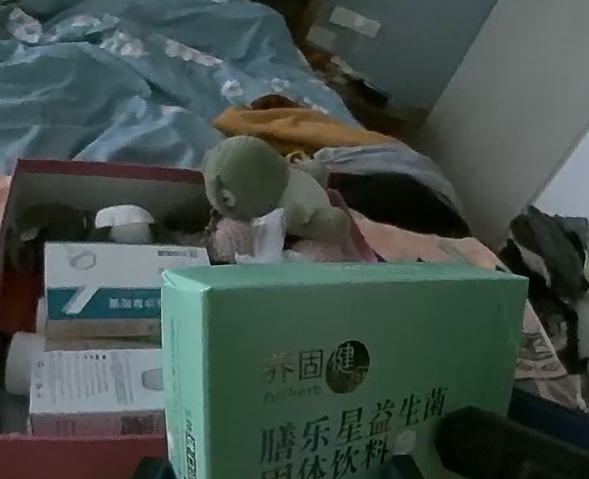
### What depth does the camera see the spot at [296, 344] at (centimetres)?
Approx. 8.9 centimetres.

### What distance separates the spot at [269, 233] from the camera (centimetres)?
Approx. 30.0 centimetres.

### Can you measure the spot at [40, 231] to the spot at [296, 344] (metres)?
Approx. 0.275 metres.

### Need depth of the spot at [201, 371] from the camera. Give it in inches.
Approx. 3.2 inches.

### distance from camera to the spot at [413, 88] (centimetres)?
Approx. 232.6 centimetres.

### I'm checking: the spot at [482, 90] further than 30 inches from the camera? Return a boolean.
True

